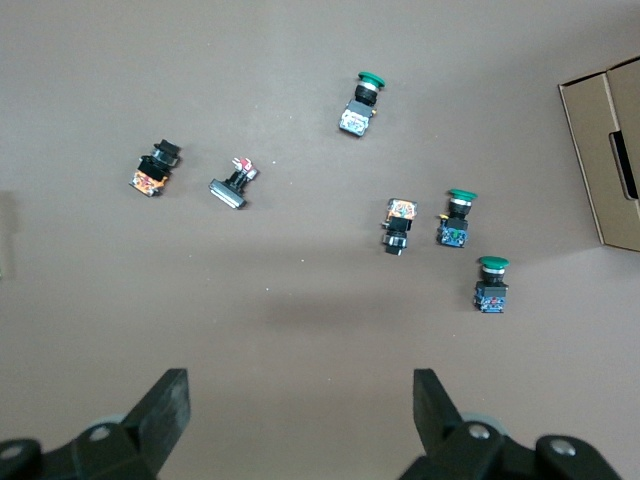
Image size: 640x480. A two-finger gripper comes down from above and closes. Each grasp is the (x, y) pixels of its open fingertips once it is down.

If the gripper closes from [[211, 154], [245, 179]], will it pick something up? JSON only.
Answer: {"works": false, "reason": "finger_hits_object"}

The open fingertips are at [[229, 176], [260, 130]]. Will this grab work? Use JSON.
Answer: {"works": false, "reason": "finger_hits_object"}

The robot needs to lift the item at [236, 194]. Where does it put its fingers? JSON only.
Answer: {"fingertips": [[228, 168], [247, 209]]}

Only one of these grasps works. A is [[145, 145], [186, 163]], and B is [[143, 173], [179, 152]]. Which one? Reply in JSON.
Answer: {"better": "A", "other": "too_narrow"}

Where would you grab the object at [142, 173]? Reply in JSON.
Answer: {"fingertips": [[139, 156], [177, 178]]}

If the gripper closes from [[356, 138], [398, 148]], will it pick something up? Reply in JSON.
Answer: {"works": false, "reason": "finger_hits_object"}

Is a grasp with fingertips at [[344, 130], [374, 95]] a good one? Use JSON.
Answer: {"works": false, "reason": "too_narrow"}

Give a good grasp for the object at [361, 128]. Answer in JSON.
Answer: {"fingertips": [[341, 98], [381, 115]]}

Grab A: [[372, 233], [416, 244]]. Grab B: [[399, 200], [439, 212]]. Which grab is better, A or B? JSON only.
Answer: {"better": "A", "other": "finger_hits_object"}

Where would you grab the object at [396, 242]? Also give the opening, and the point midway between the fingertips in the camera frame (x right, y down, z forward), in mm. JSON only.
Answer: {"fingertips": [[375, 220], [414, 231]], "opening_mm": 57, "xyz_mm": [102, -22, 546]}

